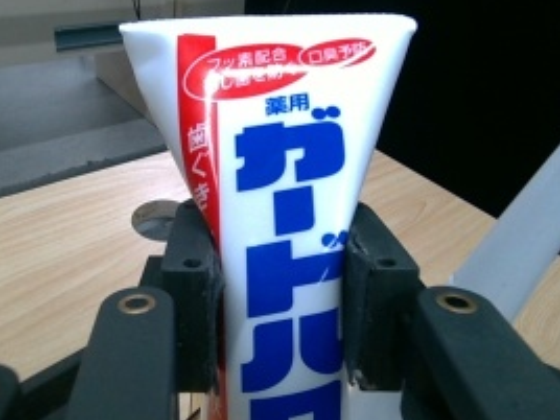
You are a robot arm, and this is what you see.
Point <36, 11> lies at roughly 1.08 m from the camera.
Of point <197, 11> and the toothpaste tube @ <283, 249>, the lower depth value goes to the toothpaste tube @ <283, 249>.
distance from point <149, 172> to the toothpaste tube @ <283, 249> is roughly 0.32 m
